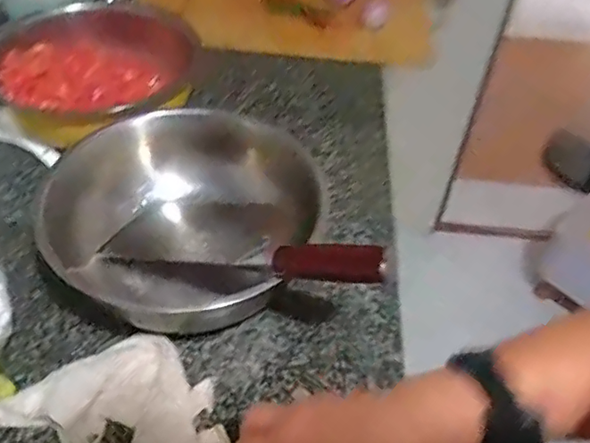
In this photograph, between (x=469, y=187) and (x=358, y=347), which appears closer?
(x=358, y=347)

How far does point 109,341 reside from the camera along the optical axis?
0.499 meters

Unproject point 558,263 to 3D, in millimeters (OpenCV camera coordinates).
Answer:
(662, 104, 1447)

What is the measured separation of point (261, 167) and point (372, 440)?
0.313 meters

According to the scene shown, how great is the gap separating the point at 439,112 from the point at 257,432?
117.4 centimetres

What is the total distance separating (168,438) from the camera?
45.2 centimetres

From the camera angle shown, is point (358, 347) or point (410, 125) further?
point (410, 125)

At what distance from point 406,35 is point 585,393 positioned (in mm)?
1154

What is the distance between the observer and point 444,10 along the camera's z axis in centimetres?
131.2

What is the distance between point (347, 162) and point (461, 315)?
1112 millimetres

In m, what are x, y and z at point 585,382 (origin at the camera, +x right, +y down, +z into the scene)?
(0.171, 0.095, 0.340)

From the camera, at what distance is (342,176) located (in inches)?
26.87

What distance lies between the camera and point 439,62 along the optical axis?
130.9 centimetres

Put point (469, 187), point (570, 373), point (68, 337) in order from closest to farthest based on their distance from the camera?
point (570, 373)
point (68, 337)
point (469, 187)

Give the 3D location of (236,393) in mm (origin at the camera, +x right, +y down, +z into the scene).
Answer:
(-51, 147, 489)

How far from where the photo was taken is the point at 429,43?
1307mm

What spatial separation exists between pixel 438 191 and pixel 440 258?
0.662 ft

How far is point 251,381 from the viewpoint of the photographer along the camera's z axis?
1.634 feet

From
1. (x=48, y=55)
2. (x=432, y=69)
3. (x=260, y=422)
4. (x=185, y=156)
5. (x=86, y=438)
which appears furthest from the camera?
(x=432, y=69)

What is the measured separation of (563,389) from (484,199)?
149.9cm

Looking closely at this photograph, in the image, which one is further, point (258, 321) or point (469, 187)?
point (469, 187)

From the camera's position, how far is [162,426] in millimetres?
458

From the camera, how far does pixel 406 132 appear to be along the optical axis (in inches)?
59.02
